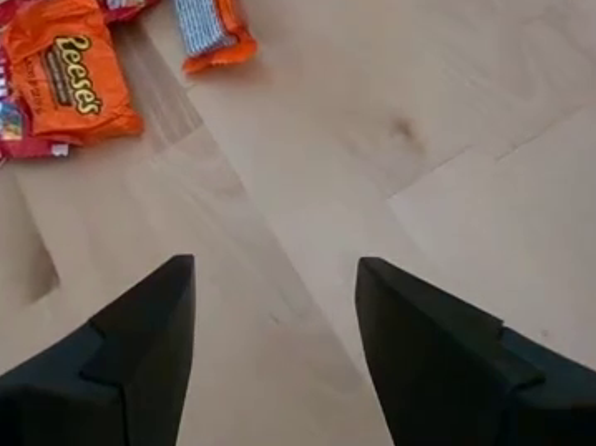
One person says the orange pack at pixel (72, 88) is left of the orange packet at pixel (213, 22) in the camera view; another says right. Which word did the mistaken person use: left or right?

Right.

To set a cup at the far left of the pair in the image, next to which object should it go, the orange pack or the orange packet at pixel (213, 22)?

The orange pack.

